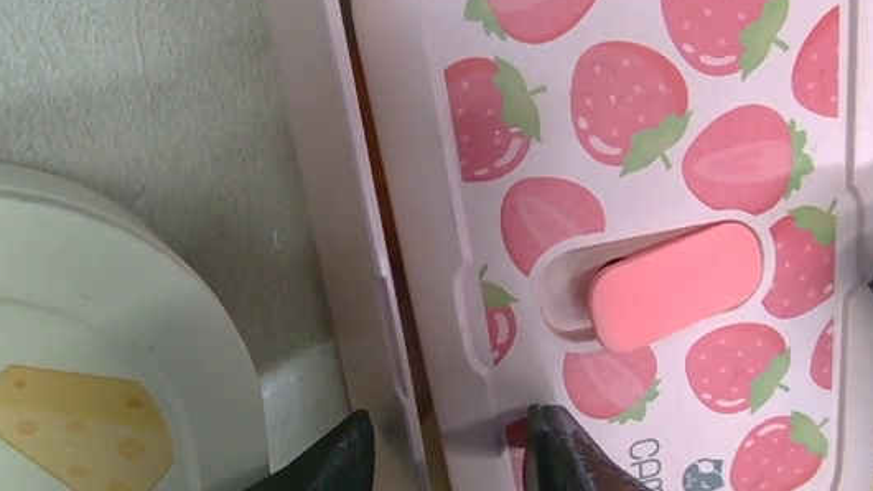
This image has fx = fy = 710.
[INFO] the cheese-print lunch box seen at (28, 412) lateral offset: left by 0.055 meters
